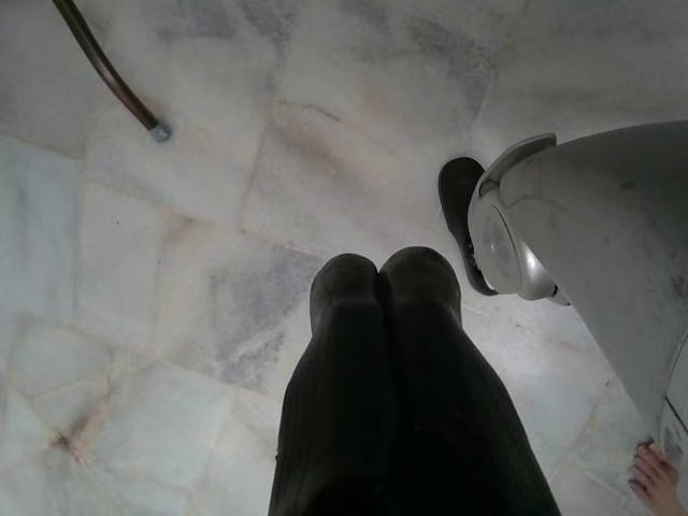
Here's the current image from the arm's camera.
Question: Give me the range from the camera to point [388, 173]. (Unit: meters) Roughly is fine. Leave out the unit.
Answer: 0.60

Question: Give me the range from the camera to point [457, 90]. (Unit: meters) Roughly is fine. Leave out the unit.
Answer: 0.57

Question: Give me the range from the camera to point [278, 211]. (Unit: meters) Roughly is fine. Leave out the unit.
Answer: 0.63

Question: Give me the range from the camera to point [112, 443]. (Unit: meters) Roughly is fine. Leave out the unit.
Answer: 0.75

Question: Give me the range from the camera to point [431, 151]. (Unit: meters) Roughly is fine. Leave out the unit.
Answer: 0.59

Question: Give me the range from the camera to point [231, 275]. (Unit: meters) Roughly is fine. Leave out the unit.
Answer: 0.66

